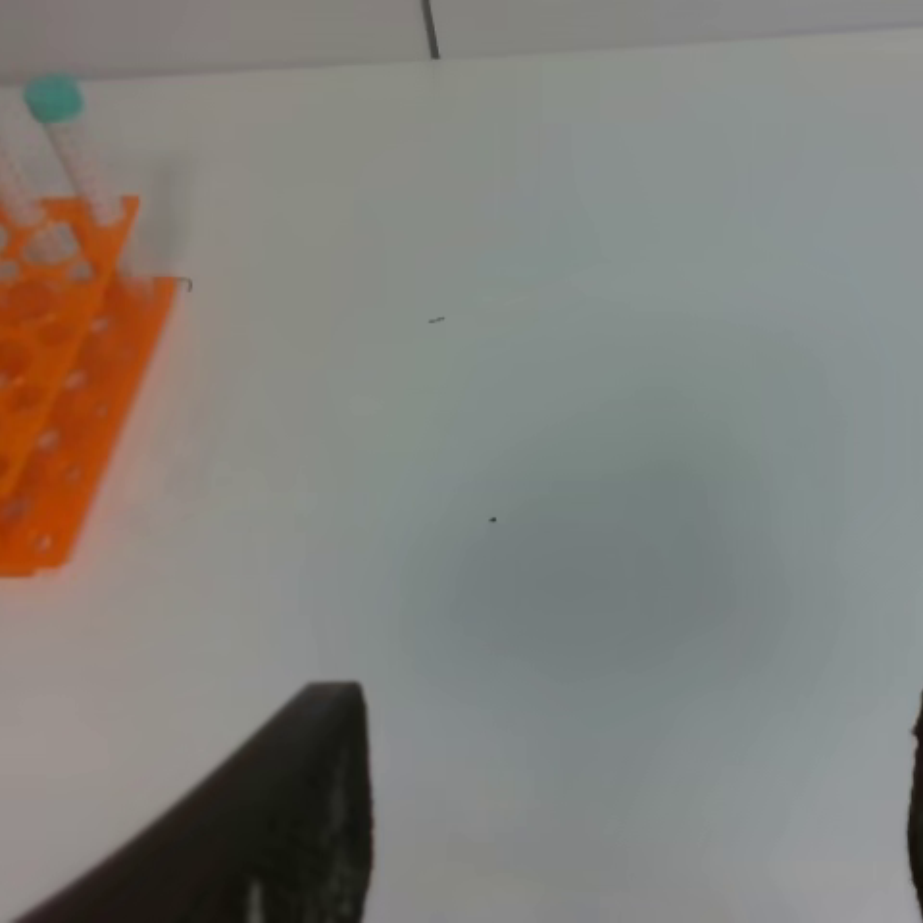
Work out how far left or right the rack near (54, 424) is from the claw. [mm]
It's 217 millimeters to the left.
How far ahead along the tool axis is the rack near (54, 424) from the TCP (mm)?
It's 334 millimeters.
